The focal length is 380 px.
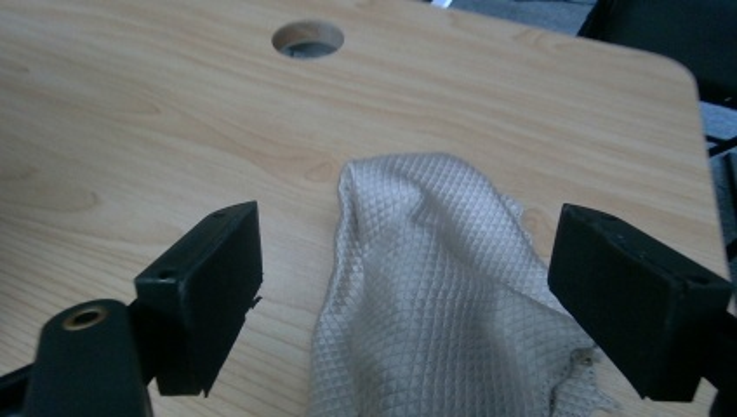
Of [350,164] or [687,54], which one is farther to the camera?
[687,54]

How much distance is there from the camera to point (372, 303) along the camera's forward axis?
0.437 ft

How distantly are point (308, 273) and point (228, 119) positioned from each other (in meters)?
0.108

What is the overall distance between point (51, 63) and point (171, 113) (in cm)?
10.0

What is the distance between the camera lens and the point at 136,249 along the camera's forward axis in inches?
6.37

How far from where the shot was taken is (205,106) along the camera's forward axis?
0.216m

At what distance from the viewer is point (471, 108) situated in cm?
22.3

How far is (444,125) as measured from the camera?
213 millimetres

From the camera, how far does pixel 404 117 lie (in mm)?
216

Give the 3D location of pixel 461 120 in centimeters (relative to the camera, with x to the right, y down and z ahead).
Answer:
(5.3, -5.0, 21.6)

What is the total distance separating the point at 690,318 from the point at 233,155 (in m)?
0.187

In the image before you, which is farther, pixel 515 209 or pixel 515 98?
pixel 515 98

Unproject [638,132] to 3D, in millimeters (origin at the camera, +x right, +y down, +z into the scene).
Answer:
(155, -43, 214)

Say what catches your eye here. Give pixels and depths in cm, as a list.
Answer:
- grey waffle-weave cloth [426,287]: 12.4 cm

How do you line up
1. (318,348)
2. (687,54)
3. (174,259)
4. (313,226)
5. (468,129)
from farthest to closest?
(687,54), (468,129), (313,226), (318,348), (174,259)

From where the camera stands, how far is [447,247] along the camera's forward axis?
0.137 metres

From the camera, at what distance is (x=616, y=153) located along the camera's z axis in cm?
20.4
